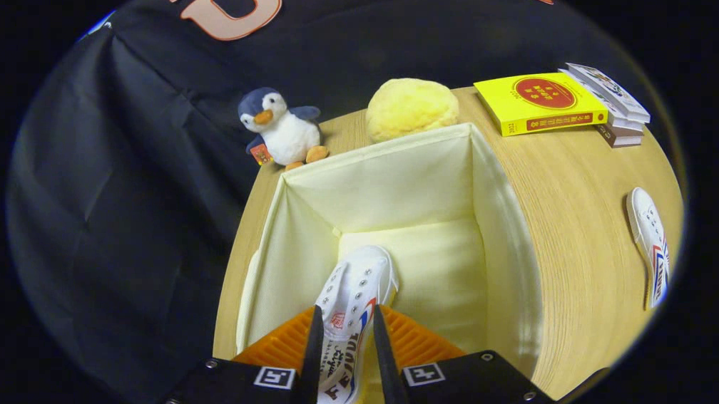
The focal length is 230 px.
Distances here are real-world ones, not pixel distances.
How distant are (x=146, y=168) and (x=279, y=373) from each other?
0.937 metres

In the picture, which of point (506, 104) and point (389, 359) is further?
point (506, 104)

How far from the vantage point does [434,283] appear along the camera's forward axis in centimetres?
23.2

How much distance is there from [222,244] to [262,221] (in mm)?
591

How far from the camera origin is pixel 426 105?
1.040 feet

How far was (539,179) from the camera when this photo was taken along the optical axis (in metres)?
0.272

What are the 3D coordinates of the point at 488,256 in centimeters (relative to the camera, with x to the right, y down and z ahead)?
(13.1, 6.0, 20.4)

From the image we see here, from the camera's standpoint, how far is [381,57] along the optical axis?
50.2cm

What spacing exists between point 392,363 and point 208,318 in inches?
37.72

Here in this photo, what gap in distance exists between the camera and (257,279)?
163 mm

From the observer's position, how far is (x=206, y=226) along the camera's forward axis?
805 millimetres

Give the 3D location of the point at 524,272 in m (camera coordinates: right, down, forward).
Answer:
(0.097, 0.045, 0.105)

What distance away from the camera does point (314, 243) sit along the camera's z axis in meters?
0.257

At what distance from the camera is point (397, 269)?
0.855 feet

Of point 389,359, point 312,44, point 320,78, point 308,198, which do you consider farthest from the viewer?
point 320,78

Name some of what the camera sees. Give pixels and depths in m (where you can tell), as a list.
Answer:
- open storage box [493, 219]: 0.169 m
- yellow cushion [410, 107]: 0.322 m
- wooden worktop [564, 233]
- toy penguin [282, 130]: 0.426 m

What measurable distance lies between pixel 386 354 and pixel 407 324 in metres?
0.030

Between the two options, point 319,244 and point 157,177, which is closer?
point 319,244
